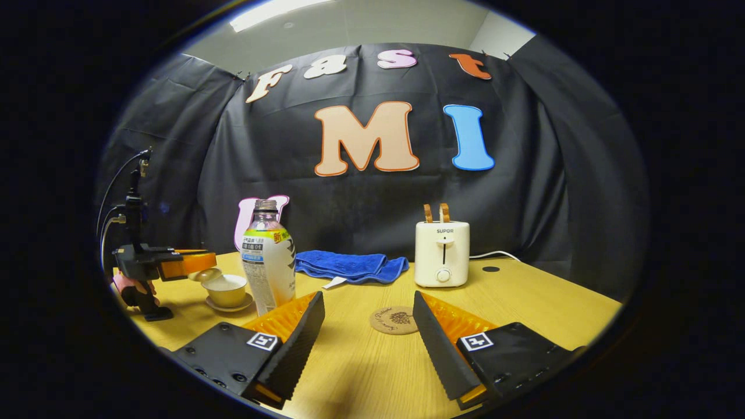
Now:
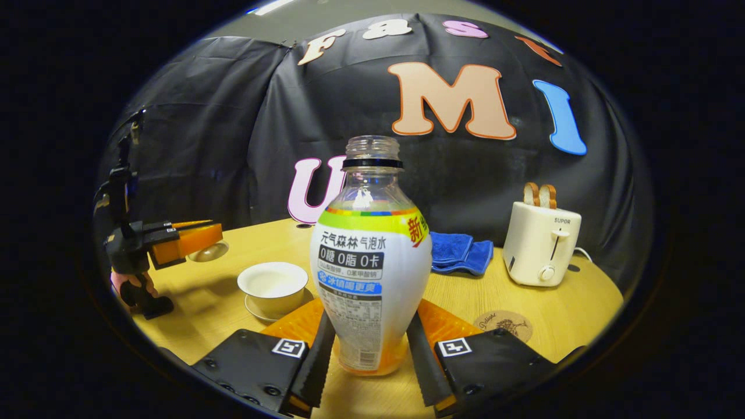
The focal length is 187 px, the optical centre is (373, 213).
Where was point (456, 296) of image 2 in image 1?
[363, 299]
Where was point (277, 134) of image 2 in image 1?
[224, 173]
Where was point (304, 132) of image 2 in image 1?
[246, 173]
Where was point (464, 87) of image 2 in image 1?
[376, 126]
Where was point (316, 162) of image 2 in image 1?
[256, 199]
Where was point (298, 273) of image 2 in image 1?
[240, 279]
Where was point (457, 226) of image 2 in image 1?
[377, 248]
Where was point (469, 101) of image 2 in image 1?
[378, 140]
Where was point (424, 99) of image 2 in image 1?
[340, 142]
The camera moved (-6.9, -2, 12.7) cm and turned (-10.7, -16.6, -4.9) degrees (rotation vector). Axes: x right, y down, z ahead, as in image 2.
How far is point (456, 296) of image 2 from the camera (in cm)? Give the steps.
Match in image 1: (363, 299)
Lens distortion: too large to triangulate
Depth ≈ 27.3 cm
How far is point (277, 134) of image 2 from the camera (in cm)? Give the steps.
Match in image 1: (224, 173)
Lens distortion: too large to triangulate
Depth ≈ 75.1 cm
